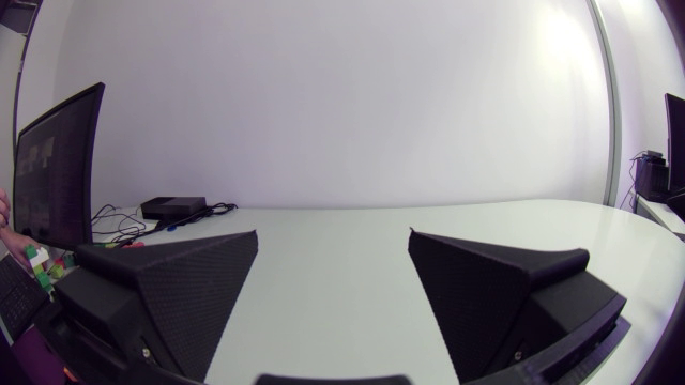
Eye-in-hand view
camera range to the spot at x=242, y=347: 9.2 inches
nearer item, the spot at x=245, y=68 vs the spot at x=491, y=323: the spot at x=491, y=323
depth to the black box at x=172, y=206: 26.1 inches
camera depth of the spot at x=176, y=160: 31.9 inches
